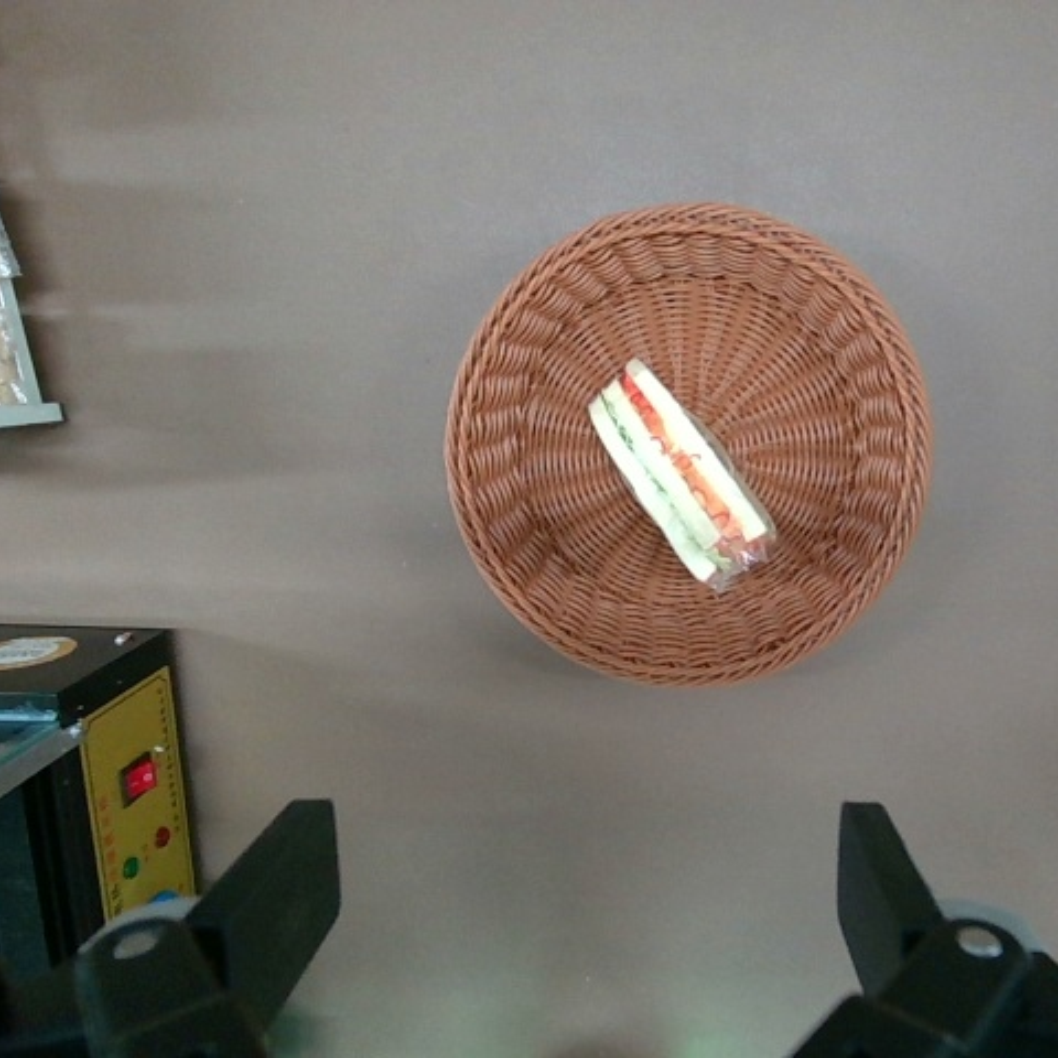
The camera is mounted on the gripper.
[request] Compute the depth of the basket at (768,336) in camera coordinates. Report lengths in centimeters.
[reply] 53.8 cm
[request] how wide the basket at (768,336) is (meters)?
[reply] 0.291 m
